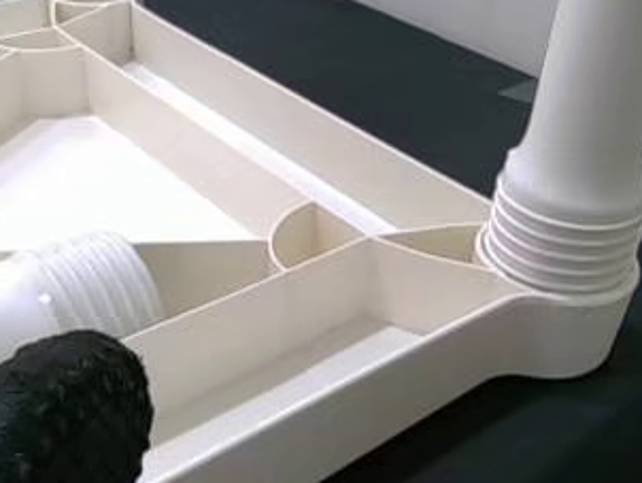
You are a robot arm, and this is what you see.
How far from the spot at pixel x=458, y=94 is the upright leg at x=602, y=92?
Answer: 276mm
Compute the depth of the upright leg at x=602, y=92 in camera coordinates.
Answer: 243mm
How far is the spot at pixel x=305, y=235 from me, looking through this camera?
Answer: 315mm
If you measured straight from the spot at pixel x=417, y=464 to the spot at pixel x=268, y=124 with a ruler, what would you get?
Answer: 216mm
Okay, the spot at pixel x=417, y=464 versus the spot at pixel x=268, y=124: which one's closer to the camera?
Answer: the spot at pixel x=417, y=464
